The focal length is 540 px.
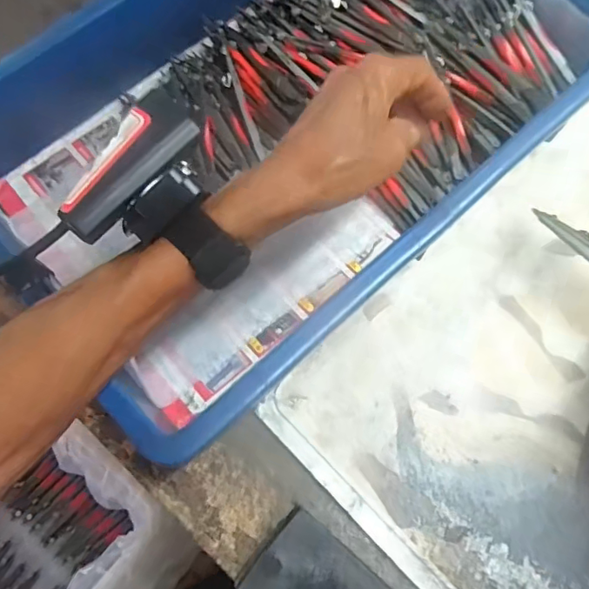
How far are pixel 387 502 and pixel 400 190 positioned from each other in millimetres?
212

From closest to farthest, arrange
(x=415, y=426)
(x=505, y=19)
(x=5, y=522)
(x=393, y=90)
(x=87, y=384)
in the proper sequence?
1. (x=87, y=384)
2. (x=393, y=90)
3. (x=415, y=426)
4. (x=505, y=19)
5. (x=5, y=522)

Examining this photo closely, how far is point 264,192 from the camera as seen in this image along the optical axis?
244 mm

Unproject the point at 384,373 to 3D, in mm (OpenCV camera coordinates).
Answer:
(59, 53, 359)

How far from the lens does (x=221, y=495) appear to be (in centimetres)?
33.0

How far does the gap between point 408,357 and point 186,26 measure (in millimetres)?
348

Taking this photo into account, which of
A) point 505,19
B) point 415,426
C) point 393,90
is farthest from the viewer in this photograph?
point 505,19

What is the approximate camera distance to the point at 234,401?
0.920ft

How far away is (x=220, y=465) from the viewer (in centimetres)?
33.7

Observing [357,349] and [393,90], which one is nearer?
[393,90]

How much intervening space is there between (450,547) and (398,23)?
375mm

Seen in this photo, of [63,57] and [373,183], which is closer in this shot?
[373,183]

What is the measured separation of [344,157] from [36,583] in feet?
2.018

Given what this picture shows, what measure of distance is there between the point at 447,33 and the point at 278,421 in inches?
11.69

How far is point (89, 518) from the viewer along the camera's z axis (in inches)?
24.58

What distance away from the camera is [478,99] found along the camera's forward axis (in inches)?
15.36

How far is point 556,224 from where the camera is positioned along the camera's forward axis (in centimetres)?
36.9

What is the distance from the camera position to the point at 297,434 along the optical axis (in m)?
0.341

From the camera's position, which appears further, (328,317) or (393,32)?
(393,32)

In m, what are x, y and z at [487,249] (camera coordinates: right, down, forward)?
(0.138, -0.032, 0.395)

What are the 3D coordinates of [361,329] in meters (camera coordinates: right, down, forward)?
(0.045, 0.024, 0.371)

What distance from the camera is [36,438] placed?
0.725 feet

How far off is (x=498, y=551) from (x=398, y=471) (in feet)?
0.237
